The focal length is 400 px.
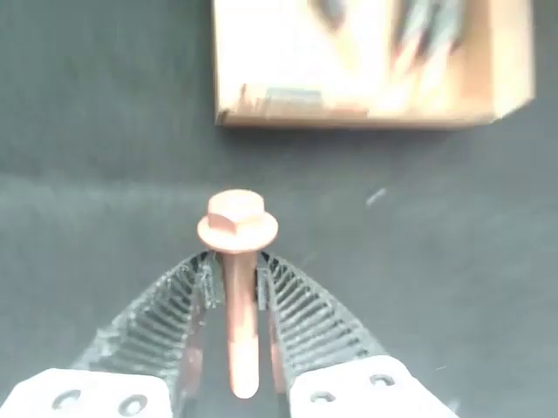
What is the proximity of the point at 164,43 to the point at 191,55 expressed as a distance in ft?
0.046

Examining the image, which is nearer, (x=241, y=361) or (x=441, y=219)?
(x=241, y=361)

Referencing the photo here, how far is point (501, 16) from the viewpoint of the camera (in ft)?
0.614

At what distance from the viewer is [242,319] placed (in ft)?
0.411

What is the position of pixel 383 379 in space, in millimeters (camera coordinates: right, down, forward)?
(22, 34, 77)

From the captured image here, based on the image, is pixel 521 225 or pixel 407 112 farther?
pixel 521 225

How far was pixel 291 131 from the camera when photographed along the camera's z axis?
20.9 cm

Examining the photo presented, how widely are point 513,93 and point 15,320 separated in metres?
0.262

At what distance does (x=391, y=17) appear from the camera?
0.638 ft

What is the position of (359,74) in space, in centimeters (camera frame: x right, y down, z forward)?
(4.4, -6.4, 19.7)

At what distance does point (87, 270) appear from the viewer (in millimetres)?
201

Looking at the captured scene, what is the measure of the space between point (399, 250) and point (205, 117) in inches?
5.26

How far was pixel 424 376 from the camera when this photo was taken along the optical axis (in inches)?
9.55

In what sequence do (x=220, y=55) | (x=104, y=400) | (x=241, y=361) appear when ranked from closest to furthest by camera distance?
1. (x=104, y=400)
2. (x=241, y=361)
3. (x=220, y=55)

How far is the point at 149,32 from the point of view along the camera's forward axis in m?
0.195

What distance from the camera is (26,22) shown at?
18.3 centimetres

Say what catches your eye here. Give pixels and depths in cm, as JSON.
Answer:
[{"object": "bolt", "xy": [237, 297], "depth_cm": 11.9}]

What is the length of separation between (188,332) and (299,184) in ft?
0.439
